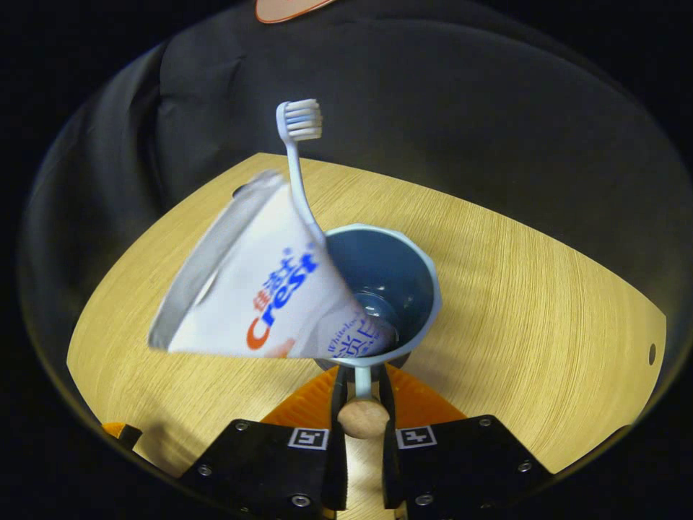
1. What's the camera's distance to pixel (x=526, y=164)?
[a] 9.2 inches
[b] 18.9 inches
[a]
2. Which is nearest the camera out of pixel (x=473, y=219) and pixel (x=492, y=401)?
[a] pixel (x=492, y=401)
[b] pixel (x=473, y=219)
[a]
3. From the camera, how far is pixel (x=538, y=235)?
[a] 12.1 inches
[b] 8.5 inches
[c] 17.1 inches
[a]
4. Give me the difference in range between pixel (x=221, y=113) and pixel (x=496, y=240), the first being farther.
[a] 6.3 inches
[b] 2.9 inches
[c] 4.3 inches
[a]
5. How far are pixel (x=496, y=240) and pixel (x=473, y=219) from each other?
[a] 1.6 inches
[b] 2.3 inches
[b]
